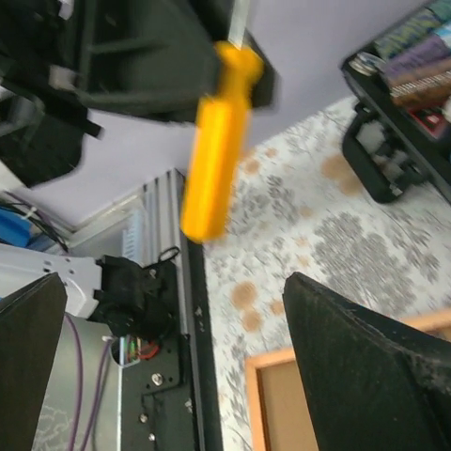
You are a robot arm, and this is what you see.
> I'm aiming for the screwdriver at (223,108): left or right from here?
right
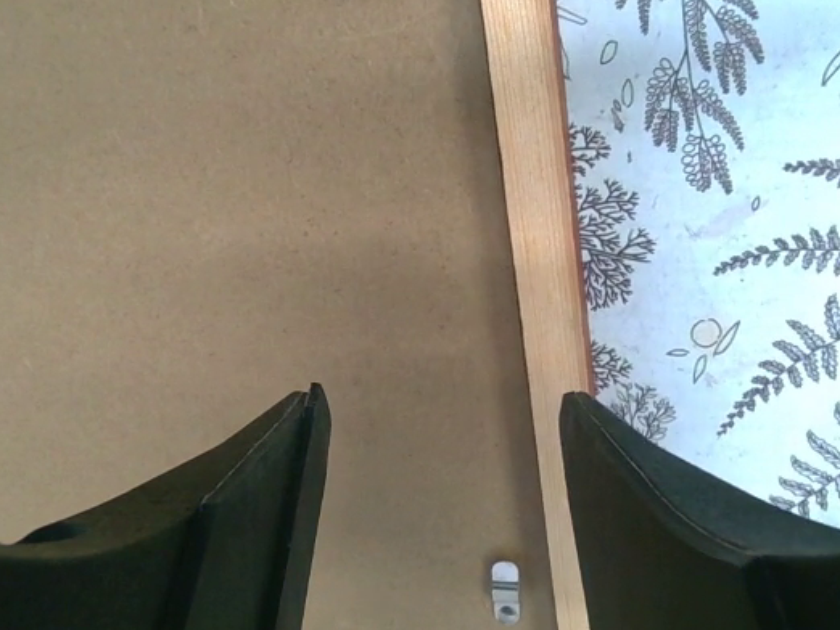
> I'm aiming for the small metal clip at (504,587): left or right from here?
right
